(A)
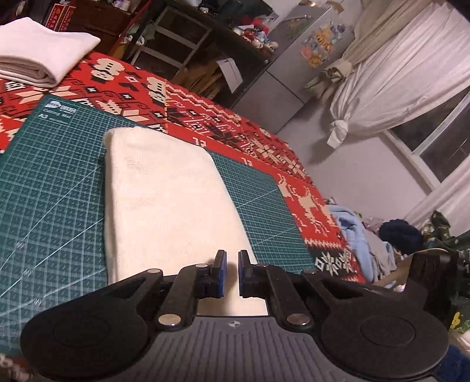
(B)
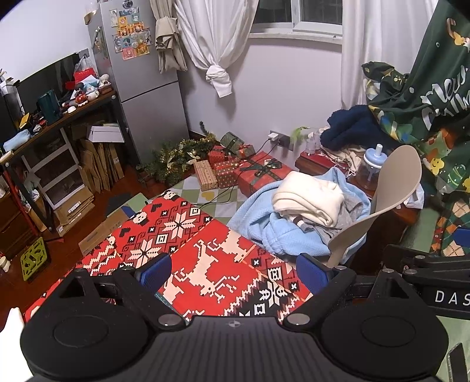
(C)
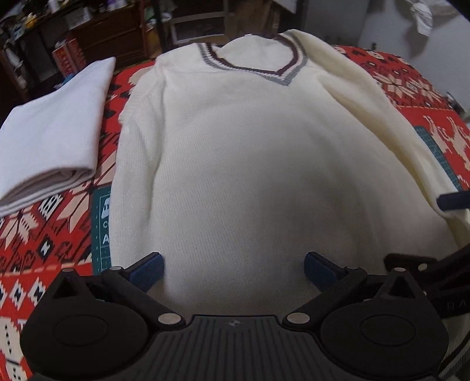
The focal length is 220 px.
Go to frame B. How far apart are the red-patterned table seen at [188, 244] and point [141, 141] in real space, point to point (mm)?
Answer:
Approx. 1309 millimetres
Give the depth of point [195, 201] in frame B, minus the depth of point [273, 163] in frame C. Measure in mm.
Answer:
1207 millimetres
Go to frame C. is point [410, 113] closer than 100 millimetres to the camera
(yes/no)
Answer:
No
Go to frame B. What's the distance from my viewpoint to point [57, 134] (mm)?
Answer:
Approx. 1267 millimetres
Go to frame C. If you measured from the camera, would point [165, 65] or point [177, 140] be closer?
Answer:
Point [177, 140]
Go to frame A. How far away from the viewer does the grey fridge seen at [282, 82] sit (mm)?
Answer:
Approx. 1530 millimetres
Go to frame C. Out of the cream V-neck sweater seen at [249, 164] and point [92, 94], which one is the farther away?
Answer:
Point [92, 94]
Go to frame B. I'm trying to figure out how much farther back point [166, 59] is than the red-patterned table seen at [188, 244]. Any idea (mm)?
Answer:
Approx. 663 millimetres
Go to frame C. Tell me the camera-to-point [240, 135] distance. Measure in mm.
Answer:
Approx. 207 millimetres
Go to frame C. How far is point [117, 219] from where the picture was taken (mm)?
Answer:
Approx. 155 millimetres
